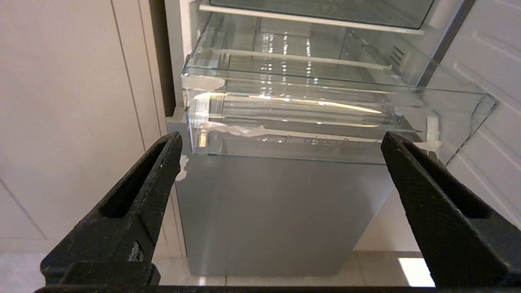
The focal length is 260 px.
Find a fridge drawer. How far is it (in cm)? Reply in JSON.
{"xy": [297, 94], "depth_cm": 34.7}
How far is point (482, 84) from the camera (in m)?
0.41
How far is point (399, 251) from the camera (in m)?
1.17
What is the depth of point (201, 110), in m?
0.36
